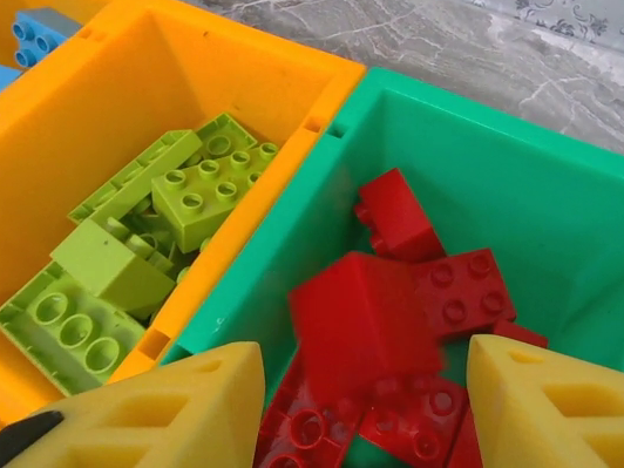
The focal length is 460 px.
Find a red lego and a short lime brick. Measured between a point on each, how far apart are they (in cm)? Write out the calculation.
Red lego: at (402, 236), depth ≈ 17.8 cm
Short lime brick: at (116, 263), depth ≈ 16.7 cm
Gap across the image ≈ 10.6 cm
Depth gap = 17.8 - 16.7 = 1.1 cm
Straight-line distance = √(gap across the image² + depth gap²) = √(10.6² + 1.1²) = 10.7 cm
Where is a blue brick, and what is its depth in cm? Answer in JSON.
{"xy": [41, 28], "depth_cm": 24.2}
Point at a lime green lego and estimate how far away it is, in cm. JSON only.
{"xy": [69, 332], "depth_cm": 17.4}
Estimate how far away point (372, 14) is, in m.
0.318
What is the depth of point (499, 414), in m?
0.075
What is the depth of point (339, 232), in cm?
18.7
